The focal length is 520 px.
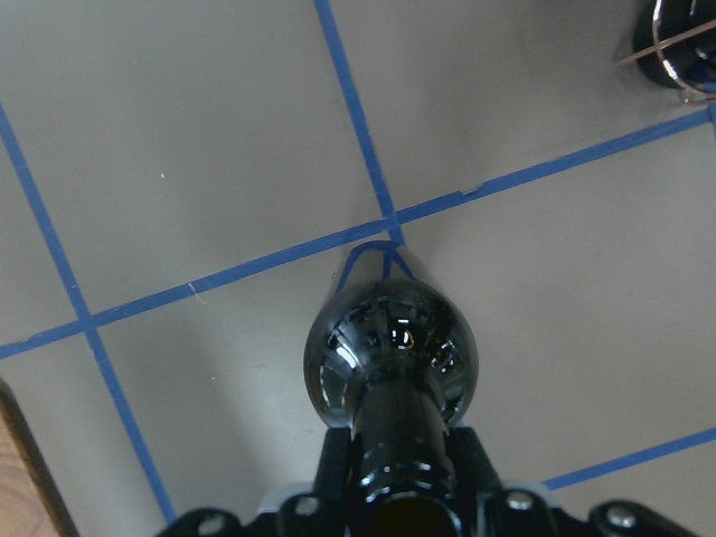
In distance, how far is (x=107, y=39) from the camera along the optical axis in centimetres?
35.6

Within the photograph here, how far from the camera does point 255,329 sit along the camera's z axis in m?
0.39

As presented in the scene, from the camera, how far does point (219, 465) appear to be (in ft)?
1.33

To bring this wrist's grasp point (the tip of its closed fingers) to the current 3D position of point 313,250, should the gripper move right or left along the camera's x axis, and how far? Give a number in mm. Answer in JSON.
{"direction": "left", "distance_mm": 48}

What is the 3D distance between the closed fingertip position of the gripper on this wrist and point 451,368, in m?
0.05

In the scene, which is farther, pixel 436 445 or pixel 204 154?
pixel 204 154

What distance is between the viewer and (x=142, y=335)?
389 mm

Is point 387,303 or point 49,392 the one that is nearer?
point 387,303

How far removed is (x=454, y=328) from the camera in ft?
0.69

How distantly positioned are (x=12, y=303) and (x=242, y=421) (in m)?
0.19

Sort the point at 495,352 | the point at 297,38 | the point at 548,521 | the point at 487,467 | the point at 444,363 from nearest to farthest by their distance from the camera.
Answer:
the point at 548,521
the point at 487,467
the point at 444,363
the point at 297,38
the point at 495,352

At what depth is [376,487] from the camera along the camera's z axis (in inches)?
4.80

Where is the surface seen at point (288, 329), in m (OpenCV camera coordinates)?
(-0.057, 0.048, 0.388)

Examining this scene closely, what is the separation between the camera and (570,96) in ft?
1.19

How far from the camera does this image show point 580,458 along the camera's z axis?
405mm

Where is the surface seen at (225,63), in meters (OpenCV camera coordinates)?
(-0.097, -0.141, 0.359)

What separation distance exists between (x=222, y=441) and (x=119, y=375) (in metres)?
0.09

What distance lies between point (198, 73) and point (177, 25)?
3.5 centimetres

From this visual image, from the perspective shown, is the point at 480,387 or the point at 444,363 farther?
the point at 480,387

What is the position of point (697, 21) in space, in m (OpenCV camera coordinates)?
(0.194, -0.142, 0.298)

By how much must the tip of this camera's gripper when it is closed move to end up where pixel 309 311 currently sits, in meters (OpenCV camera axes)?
(-0.052, -0.026, 0.227)

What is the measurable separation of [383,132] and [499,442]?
9.94 inches

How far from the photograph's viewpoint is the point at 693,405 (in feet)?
1.31

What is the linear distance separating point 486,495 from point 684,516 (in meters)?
0.41

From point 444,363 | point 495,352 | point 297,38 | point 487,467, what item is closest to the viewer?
point 487,467

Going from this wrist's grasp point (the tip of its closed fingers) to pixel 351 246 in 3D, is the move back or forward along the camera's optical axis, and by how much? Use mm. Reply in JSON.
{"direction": "forward", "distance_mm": 220}

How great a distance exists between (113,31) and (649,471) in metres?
0.52
